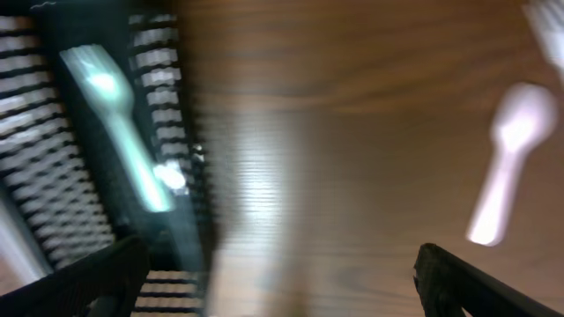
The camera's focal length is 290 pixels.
Prompt: Report the depth value at point (120, 154). Give it in cm. Roughly is fine. Tell me briefly.
Response: Maybe 26 cm.

Prompt: Has point (57, 66) got more than 30 cm of space between it and the camera?
Response: no

Prompt: Find the distance between point (489, 79) and the camera. Give it in cm. Roughly is fine. Tell me briefly.
Response: 22 cm from the camera.

Prompt: Give the depth of point (222, 109) relative to the camera. Give it in cm. Roughly is fine. Tell me briefly.
Response: Looks like 24 cm.

Prompt: Find the distance between point (251, 77) and the camera. Give it in cm. Roughly is fine. Answer in a sentence.
Response: Its depth is about 23 cm.

Prompt: Give me the range from the camera to point (390, 208). Give it in cm. Roughly is fine. Tell me briefly.
Response: Maybe 28 cm.

